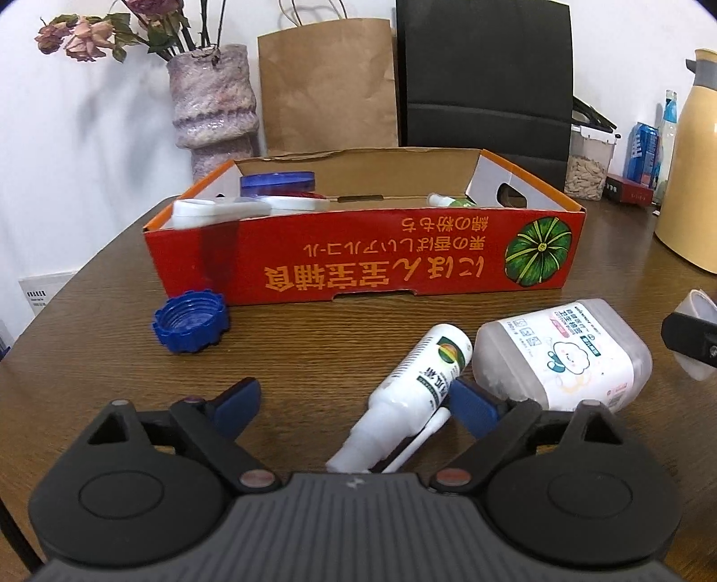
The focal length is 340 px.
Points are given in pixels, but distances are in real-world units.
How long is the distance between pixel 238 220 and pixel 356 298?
0.099 meters

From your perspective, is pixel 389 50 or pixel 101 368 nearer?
pixel 101 368

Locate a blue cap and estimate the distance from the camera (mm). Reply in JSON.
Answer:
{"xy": [191, 326], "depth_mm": 203}

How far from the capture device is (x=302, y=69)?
0.398m

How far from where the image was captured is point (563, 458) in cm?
5.8

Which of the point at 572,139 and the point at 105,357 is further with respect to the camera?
the point at 572,139

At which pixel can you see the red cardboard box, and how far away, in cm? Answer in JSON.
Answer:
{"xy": [358, 264], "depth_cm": 22.1}

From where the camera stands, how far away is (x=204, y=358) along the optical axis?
0.197m

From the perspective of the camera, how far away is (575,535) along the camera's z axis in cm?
3.6

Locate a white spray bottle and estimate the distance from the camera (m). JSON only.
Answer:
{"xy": [416, 381], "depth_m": 0.143}

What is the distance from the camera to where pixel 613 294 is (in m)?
0.233

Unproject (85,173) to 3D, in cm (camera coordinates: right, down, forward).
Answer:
(-59.9, -27.7, 51.7)

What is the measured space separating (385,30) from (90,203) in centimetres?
69.7

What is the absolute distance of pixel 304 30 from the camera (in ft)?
1.205

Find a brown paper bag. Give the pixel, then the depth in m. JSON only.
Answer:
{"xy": [326, 85], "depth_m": 0.403}

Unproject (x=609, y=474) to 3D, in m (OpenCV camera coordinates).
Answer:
(0.054, 0.038, 0.048)

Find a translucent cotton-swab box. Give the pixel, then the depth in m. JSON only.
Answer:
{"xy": [559, 353], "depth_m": 0.130}

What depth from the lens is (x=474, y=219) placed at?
202 mm

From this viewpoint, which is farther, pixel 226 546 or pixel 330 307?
pixel 330 307

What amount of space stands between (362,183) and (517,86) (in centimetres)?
26.3

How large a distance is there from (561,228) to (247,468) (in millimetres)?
241

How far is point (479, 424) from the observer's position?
0.112m
